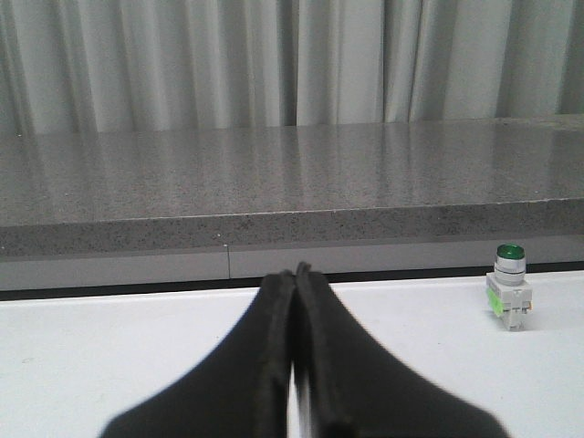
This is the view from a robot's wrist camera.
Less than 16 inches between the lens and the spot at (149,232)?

No.

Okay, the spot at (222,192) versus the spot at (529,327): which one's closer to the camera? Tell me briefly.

the spot at (529,327)

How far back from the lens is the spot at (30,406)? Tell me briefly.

Estimated at 14.7 inches.

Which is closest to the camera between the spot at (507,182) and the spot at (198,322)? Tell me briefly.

It's the spot at (198,322).

